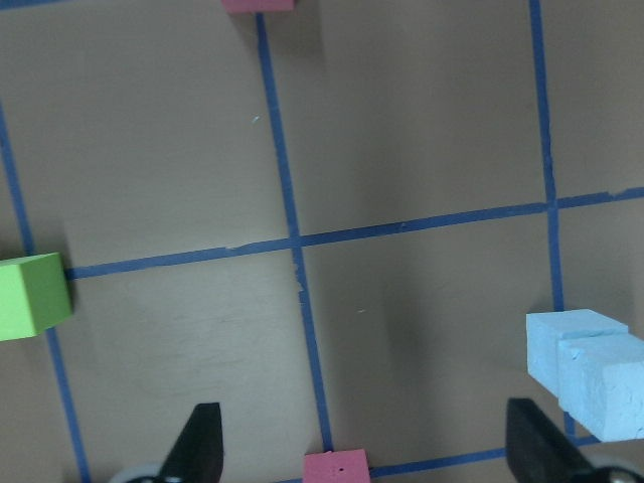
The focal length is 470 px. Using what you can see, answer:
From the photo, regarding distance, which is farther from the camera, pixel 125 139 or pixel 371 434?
pixel 371 434

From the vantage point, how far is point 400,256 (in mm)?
438

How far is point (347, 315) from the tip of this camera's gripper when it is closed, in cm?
28.4

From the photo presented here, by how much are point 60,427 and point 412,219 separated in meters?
0.391

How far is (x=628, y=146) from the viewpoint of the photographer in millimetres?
430

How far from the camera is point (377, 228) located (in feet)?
1.424

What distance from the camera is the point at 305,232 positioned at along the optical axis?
1.419 feet

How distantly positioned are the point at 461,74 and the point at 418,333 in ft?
0.793

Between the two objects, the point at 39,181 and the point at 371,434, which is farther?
the point at 371,434

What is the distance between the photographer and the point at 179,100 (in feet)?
1.364

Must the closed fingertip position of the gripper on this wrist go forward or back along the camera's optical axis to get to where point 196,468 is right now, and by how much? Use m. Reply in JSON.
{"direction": "back", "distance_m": 0.042}

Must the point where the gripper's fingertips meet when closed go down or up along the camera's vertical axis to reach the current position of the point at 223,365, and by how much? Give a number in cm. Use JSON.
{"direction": "down", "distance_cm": 6.0}

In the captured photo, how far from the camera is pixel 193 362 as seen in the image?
1.460 feet

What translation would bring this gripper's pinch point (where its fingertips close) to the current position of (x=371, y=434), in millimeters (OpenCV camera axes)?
(34, 130, 299)

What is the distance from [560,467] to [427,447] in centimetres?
38.4

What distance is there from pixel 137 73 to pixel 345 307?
282mm

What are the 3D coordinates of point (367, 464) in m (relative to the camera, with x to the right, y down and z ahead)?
(0.043, 0.219, 0.463)

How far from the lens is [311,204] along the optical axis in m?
0.430

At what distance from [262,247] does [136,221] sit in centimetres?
11.7

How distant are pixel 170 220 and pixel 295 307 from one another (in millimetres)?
140

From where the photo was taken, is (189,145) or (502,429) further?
(502,429)

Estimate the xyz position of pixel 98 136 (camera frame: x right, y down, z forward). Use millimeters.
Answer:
(-203, -96, 417)

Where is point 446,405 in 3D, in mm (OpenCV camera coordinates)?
(119, 158, 457)

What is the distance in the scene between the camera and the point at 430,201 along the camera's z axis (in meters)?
0.432

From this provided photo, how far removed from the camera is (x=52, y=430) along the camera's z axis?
0.450 meters
